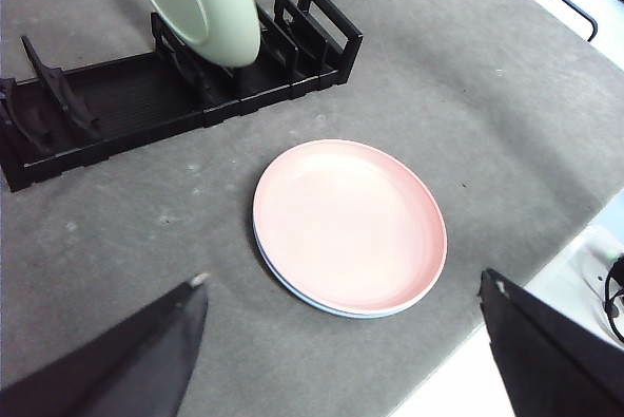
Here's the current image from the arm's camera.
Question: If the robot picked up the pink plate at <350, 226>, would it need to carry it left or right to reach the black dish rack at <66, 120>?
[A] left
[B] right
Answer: A

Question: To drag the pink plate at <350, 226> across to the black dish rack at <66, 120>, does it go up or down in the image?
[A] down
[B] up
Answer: B

